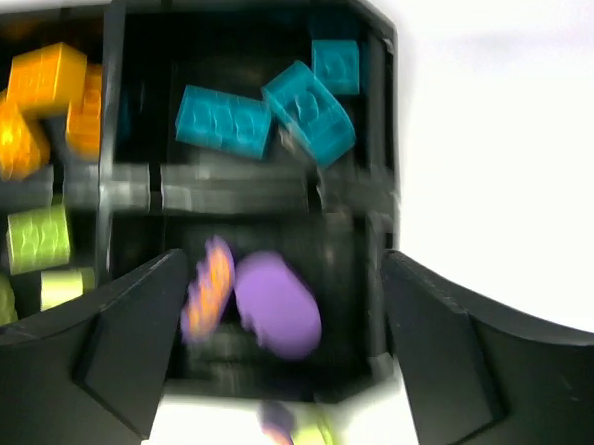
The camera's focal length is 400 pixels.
Would pulling the rounded purple brick at pixel (277, 307) toward the yellow-green brick at pixel (37, 232) mean dragging it to the right in the image?
1. no
2. yes
1
If y counts upward from the bottom of the image, does max(y of the rounded purple brick at pixel (277, 307), y of the yellow-green brick at pixel (37, 232)) equal the y of the rounded purple brick at pixel (277, 307)?
1. yes
2. no
2
Suppose the yellow-green brick at pixel (37, 232) and the rounded purple brick at pixel (277, 307) trade spots. Would the yellow-green brick at pixel (37, 232) then be the one farther right in the image?
1. no
2. yes
2
